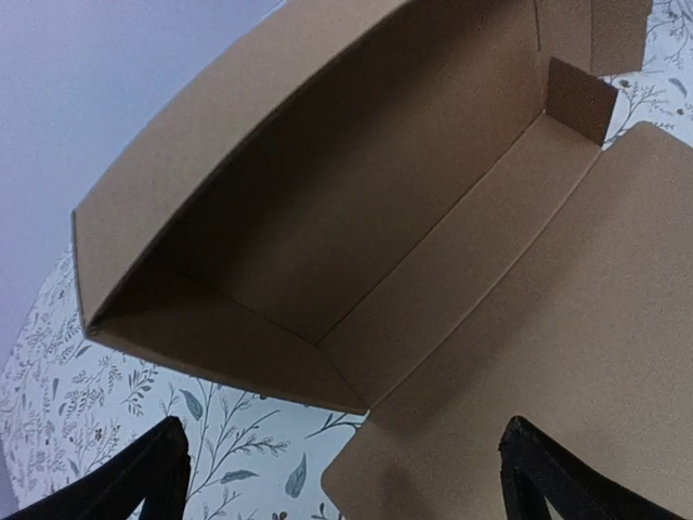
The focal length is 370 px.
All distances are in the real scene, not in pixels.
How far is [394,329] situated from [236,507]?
17.2 centimetres

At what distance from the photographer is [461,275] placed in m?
0.230

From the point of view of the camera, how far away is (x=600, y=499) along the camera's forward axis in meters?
0.049

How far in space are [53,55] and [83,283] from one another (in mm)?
525

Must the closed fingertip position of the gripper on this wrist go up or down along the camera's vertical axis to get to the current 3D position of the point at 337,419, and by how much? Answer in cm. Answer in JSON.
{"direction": "down", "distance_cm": 5.3}

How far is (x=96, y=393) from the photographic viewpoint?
12.45 inches

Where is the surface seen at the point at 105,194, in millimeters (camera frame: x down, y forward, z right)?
(-18, 92, -70)

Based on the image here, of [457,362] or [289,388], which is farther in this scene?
[457,362]

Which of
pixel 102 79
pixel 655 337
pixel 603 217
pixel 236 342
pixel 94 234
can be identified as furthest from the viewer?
pixel 102 79

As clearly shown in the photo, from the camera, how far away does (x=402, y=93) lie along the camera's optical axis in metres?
0.163

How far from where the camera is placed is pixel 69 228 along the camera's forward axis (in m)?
0.483

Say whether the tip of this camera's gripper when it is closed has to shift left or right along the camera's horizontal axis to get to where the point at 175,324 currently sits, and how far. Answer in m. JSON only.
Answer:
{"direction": "left", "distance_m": 0.053}

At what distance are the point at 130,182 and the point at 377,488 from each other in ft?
0.671

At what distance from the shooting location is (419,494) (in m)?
0.180

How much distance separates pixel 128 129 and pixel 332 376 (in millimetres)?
514

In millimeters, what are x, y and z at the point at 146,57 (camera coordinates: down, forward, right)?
(-305, 463, -305)

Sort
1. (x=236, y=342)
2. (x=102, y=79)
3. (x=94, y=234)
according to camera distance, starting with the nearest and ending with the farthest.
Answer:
(x=94, y=234) < (x=236, y=342) < (x=102, y=79)

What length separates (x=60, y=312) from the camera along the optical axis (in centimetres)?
41.5

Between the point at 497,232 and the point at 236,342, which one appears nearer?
the point at 236,342

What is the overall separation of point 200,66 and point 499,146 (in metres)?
0.517

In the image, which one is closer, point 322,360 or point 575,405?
point 575,405

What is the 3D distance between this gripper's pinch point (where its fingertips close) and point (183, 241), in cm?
9.9

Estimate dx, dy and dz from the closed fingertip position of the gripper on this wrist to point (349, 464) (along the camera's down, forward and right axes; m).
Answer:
(0.077, 0.111, 0.003)

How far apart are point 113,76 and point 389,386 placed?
557mm

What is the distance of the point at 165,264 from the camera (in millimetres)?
135

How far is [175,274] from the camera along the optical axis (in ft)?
0.452

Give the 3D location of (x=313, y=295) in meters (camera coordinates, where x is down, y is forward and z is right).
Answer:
(0.024, 0.213, -0.017)
